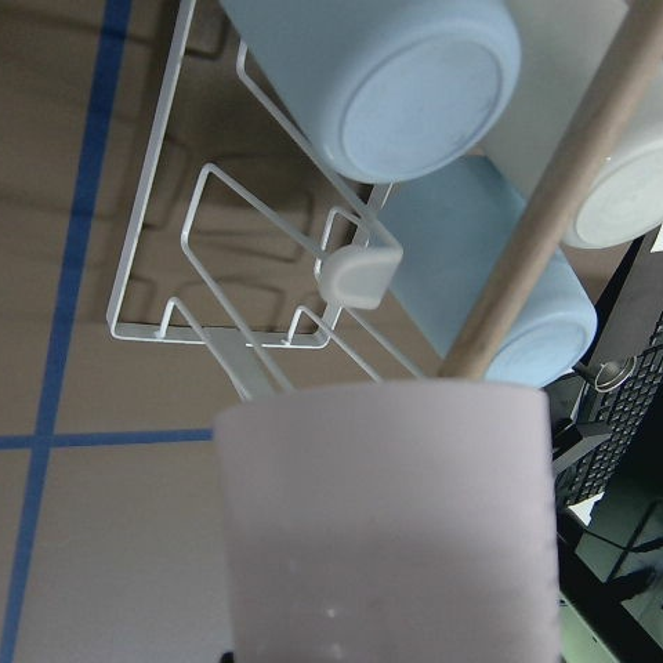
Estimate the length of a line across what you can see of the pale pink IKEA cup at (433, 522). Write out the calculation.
Actual span ≈ 5.2 cm
Opposite edges: (224, 531), (553, 518)
Span in the image = √((553 − 224)² + (531 − 518)²) = 329 px
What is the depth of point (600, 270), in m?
0.499
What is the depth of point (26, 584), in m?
0.419
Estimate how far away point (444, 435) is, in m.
0.085
